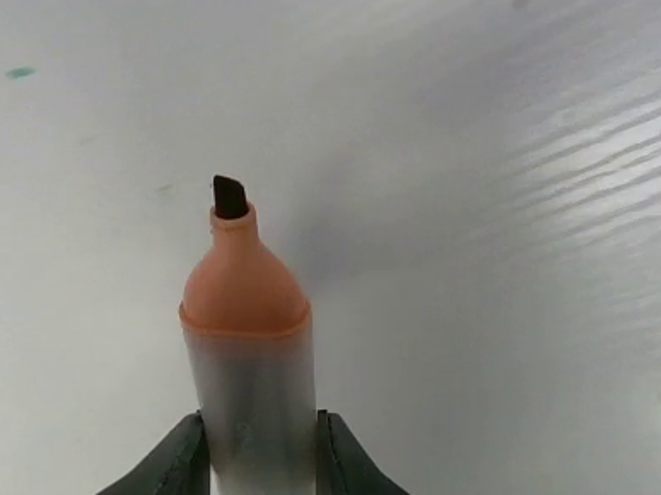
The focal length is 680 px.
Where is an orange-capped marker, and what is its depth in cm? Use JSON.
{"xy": [245, 313], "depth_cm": 11.4}
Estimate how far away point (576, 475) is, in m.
0.204
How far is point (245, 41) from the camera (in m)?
0.152
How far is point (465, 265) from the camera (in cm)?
17.2
